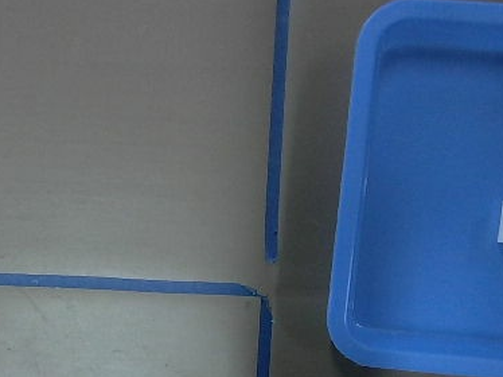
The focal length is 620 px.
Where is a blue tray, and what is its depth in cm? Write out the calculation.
Pixel: (475, 93)
Edge pixels: (460, 374), (486, 4)
Size in the image = √((486 - 460)² + (374 - 4)²) = 371 px
True size ≈ 26.4 cm
Distance from the camera = focal length · true size / size in the image = 620 · 26.4 / 371 = 44.1 cm
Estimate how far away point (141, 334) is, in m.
0.51
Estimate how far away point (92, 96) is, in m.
0.49
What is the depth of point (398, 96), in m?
0.48
